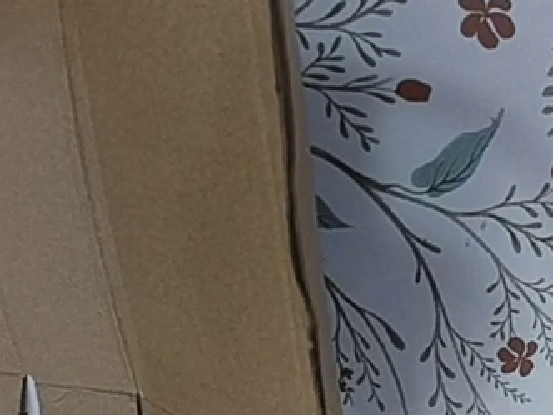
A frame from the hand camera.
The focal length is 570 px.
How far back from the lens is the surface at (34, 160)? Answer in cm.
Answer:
17
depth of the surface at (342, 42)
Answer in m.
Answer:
0.15
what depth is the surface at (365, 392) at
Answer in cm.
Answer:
18
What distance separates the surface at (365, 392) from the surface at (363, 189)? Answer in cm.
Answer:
7
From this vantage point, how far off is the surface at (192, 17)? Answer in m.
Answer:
0.12
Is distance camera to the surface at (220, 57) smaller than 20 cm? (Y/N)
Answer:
Y.
